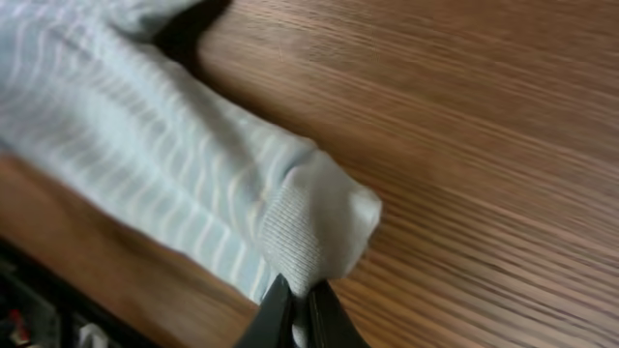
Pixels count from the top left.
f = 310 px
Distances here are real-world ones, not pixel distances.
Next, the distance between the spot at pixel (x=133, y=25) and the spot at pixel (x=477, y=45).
8.0 inches
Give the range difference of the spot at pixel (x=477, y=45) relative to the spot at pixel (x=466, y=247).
-0.9 inches
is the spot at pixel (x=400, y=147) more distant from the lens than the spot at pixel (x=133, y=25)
nope
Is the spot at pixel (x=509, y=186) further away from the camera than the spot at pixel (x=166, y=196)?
nope
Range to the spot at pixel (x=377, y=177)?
6.7 inches
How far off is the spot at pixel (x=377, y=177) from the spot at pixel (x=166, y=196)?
5.9 inches
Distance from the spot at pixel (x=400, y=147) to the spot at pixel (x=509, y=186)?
2.1 inches
